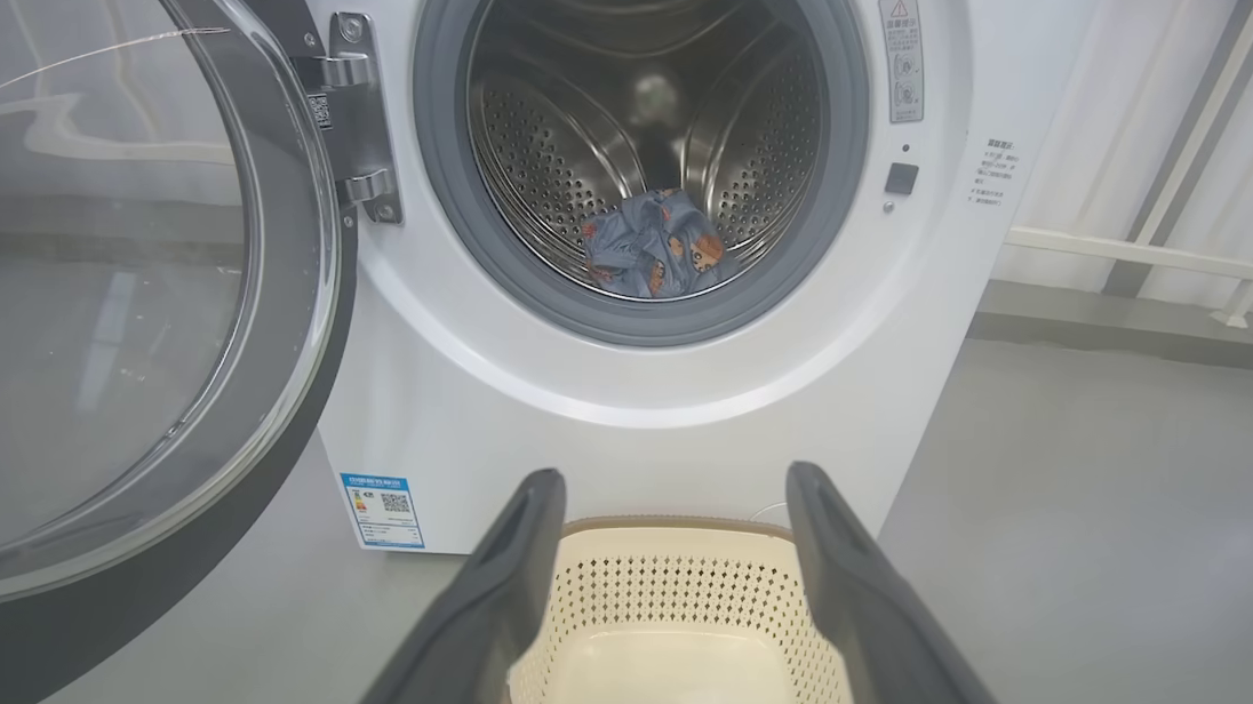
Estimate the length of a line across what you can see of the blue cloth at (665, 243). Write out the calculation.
Physical span ≈ 14.2 cm
Edges: (587, 268), (715, 228)
Apparent span = sqrt((715 - 587)^2 + (268 - 228)^2) = 134 px
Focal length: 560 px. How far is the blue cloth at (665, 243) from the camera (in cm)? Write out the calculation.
Distance from the camera = focal length * physical span / apparent span = 560 * 14.2 / 134 = 59.3 cm
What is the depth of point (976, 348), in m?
1.28
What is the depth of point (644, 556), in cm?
54.2
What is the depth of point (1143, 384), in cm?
121.8
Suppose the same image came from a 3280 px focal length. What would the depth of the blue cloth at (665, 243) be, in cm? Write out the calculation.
Distance from the camera = focal length * physical span / apparent span = 3280 * 14.2 / 134 = 347.6 cm
